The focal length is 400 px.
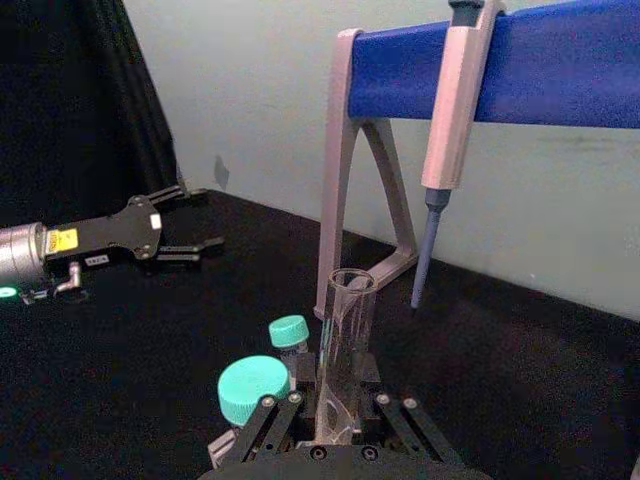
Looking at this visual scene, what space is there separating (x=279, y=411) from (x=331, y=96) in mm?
295

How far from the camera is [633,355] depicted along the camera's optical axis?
326mm

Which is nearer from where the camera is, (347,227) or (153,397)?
(153,397)

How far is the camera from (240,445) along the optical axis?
0.115 meters

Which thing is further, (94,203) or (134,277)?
(94,203)

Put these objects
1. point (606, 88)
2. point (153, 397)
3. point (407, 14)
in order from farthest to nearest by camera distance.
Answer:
1. point (407, 14)
2. point (153, 397)
3. point (606, 88)

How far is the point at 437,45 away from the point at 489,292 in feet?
0.868

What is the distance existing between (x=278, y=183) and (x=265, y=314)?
31.8 centimetres

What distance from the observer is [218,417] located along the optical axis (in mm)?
327

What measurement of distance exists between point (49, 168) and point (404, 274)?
775 millimetres

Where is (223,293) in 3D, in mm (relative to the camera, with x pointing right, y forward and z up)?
(-119, 496, -67)

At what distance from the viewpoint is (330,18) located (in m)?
0.479

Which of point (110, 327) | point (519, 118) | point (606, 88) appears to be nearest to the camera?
point (606, 88)

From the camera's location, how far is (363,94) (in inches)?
13.33

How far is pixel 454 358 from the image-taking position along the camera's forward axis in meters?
0.351

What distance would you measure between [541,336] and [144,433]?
1.173 ft

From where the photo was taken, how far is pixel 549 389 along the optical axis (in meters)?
0.308

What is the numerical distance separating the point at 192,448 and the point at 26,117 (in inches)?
30.93

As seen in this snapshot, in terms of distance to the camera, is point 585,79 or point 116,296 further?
point 116,296

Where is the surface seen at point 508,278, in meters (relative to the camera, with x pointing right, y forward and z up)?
(0.216, 0.444, -0.043)

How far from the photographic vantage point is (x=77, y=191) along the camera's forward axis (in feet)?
2.849

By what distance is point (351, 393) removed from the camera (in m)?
0.142

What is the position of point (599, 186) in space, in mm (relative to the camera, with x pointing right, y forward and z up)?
(248, 344, 47)
